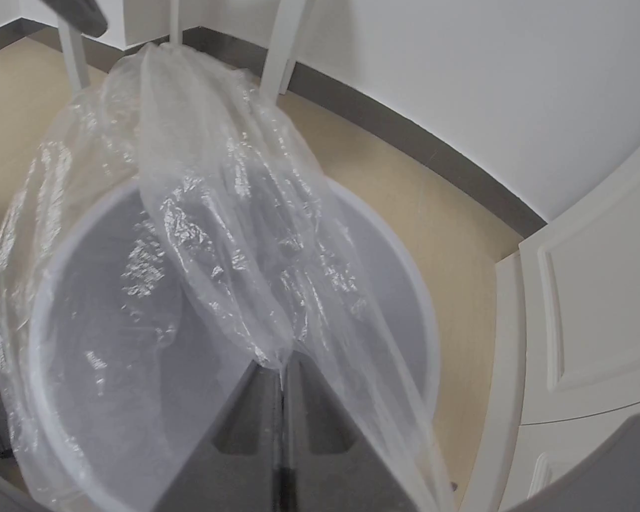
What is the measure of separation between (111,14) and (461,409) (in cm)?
110.2

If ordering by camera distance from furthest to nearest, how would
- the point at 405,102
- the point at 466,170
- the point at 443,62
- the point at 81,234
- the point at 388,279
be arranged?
1. the point at 466,170
2. the point at 405,102
3. the point at 443,62
4. the point at 388,279
5. the point at 81,234

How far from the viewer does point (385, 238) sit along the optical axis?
0.17m

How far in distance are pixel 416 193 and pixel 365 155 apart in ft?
0.53

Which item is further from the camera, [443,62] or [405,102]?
[405,102]

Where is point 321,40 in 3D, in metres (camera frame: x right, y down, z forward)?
(0.023, -0.539, 0.517)

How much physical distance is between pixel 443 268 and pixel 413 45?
0.51 meters

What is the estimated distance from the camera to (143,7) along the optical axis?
0.33m

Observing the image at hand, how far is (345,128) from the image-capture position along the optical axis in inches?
25.82

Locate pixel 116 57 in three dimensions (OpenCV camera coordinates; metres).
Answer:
(-0.490, -0.483, 0.388)

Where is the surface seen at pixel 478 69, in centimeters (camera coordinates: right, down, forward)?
(38.9, -41.3, 46.1)

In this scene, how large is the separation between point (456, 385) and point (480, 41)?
2.309 feet

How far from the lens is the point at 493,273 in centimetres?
61.2

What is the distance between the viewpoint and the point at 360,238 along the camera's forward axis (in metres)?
0.18

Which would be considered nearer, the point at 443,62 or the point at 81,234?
the point at 81,234

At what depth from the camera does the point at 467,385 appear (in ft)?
1.45

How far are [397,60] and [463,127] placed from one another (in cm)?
24.5

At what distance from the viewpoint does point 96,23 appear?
5.5 cm

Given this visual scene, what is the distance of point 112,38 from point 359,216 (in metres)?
0.73

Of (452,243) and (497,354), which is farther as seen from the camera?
(452,243)

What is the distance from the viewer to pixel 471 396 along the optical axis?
0.43m

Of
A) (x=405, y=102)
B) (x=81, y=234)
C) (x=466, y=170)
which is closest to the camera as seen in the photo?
(x=81, y=234)

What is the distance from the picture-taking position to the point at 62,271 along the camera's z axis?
8.5cm
